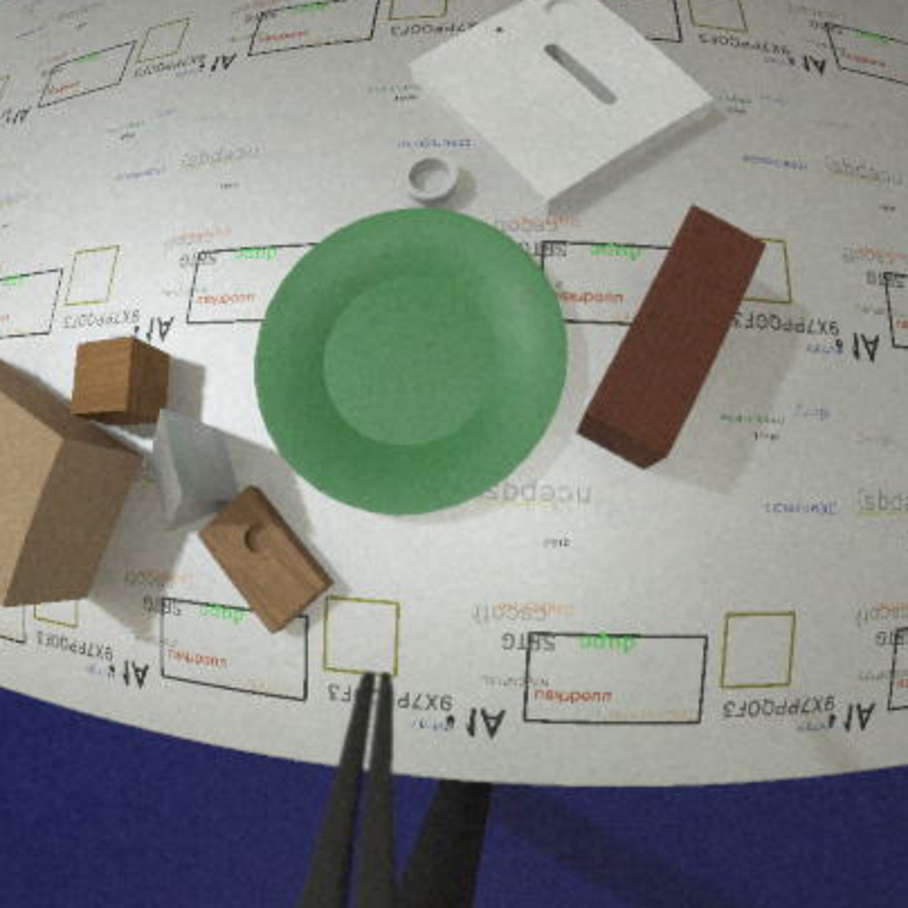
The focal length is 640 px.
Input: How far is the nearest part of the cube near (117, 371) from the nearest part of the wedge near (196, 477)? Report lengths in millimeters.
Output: 17 millimetres.
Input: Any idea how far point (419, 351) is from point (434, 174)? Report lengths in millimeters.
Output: 105 millimetres.
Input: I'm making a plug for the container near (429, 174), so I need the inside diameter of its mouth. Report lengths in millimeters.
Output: 22 millimetres.
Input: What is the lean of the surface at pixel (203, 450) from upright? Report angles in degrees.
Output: 0°.
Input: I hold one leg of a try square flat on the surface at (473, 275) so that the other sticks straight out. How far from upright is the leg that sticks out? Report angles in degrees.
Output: 24°.
